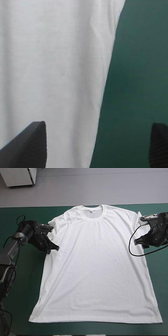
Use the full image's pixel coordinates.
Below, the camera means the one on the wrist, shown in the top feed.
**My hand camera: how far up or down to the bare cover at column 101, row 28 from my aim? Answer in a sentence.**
In the gripper's own frame, the bare cover at column 101, row 28's up/down displacement from the approach line is 1.3 inches up.

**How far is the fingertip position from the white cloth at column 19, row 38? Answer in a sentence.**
The distance from the fingertips to the white cloth at column 19, row 38 is 4.8 inches.

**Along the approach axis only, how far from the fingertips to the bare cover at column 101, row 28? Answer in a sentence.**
Along the tool axis, the bare cover at column 101, row 28 sits beyond the tool tip by 4.2 inches.

